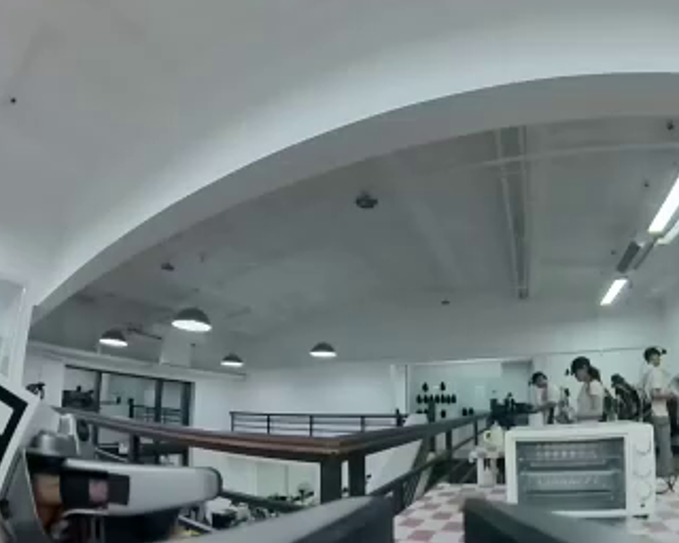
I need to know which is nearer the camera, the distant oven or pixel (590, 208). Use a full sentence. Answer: When the distant oven and pixel (590, 208) are compared by distance to the camera, the closer is the distant oven.
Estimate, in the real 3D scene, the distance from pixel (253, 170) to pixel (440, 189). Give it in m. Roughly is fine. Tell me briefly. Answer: The 3D distance between pixel (253, 170) and pixel (440, 189) comes to 2.5 meters.
